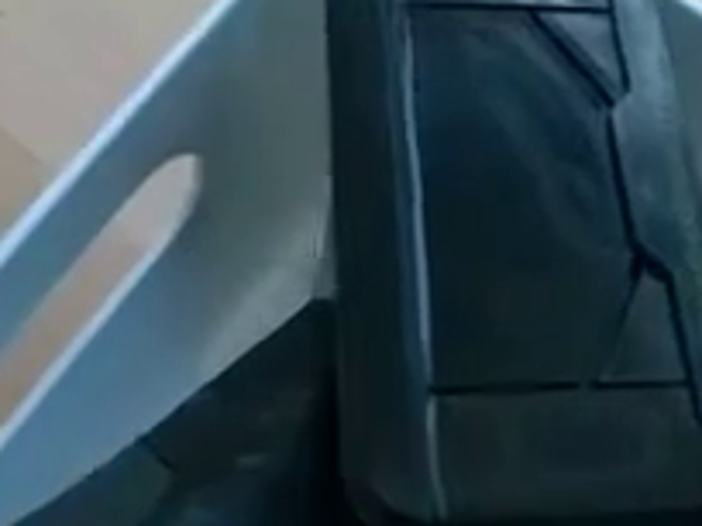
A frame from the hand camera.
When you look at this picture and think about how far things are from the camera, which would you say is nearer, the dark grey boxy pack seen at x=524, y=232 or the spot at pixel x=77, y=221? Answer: dark grey boxy pack seen at x=524, y=232
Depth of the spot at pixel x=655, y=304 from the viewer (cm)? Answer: 9
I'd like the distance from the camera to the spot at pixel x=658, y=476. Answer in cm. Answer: 8
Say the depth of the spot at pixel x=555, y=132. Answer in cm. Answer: 9
